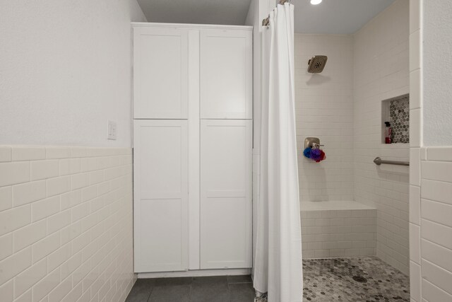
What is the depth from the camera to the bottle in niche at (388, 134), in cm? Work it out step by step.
Edge pixels: (388, 121), (388, 143)
Physical span across the line of sight ≈ 22.6 cm
Span in the image = 143 - 121 = 22 px
Focal length ≈ 210 px
Depth = focal length * physical span / span in the image = 210 * 22.6 / 22 = 215.7 cm
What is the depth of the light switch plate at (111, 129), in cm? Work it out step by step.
Edge pixels: (112, 120), (111, 140)
Physical span across the line of sight ≈ 13.3 cm
Span in the image = sqrt((112 - 111)^2 + (140 - 120)^2) = 20 px
Depth = focal length * physical span / span in the image = 210 * 13.3 / 20 = 139.7 cm
